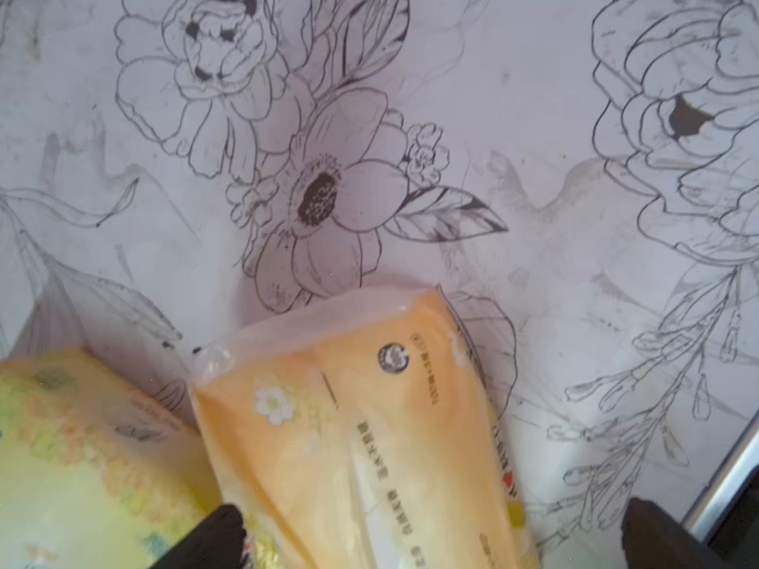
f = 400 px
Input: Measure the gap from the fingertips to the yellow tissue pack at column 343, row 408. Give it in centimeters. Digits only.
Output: 5.8
